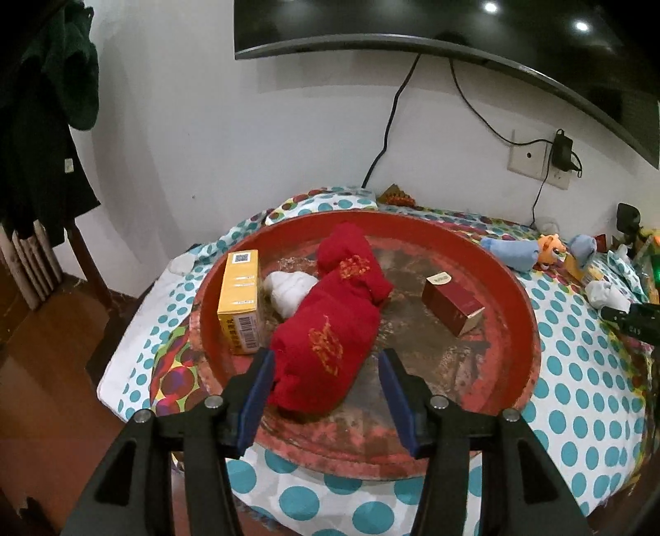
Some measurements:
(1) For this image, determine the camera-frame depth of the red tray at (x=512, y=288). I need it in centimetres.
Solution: Approximately 22cm.
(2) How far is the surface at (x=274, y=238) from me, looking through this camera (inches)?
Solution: Approximately 12in.
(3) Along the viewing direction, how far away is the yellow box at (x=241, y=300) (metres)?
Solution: Approximately 0.18m.
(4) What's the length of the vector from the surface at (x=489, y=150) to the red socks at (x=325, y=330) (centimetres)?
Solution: Approximately 47cm.
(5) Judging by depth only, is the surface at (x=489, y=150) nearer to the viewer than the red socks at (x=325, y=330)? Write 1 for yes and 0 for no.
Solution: 0
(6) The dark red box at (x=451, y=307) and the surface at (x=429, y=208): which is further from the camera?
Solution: The surface at (x=429, y=208).
